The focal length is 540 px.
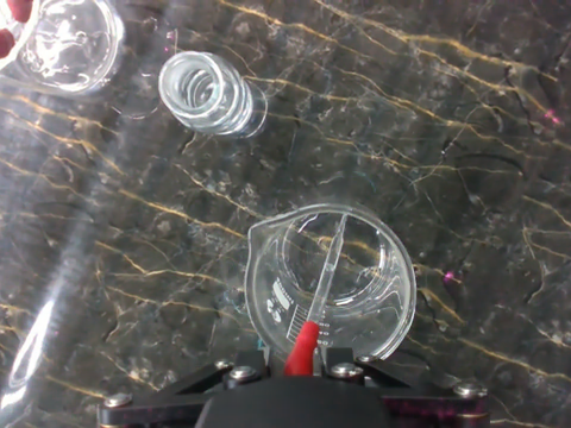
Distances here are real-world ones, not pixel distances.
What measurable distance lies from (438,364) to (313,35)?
9.45 inches

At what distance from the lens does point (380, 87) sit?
0.357 m

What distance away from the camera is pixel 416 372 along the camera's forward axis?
0.372m

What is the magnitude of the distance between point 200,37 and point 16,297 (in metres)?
0.228

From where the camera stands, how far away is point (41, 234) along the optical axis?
1.283ft

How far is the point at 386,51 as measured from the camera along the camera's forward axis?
13.94 inches

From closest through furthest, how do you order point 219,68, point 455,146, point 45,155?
point 219,68 → point 455,146 → point 45,155

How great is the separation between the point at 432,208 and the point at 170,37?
0.212m

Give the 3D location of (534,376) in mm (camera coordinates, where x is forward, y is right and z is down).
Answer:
(364, 170, 111)

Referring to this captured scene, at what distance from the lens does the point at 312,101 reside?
362 mm

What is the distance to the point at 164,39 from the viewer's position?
0.368m

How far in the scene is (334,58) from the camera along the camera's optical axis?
35.8cm

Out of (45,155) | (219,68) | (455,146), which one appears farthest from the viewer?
(45,155)

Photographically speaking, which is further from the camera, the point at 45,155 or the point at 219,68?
the point at 45,155

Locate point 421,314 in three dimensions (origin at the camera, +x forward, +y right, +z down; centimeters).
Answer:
(36.8, 9.4, 6.9)

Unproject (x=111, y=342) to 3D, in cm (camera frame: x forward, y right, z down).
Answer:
(39.3, -12.5, 9.3)

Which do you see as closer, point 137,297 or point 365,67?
point 365,67

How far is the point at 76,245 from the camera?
38.9cm

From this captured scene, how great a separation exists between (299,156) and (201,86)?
9.1 cm

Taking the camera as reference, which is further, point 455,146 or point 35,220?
point 35,220

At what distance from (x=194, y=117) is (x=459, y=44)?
182 mm

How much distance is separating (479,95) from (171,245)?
0.233 m

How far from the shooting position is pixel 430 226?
1.186 feet
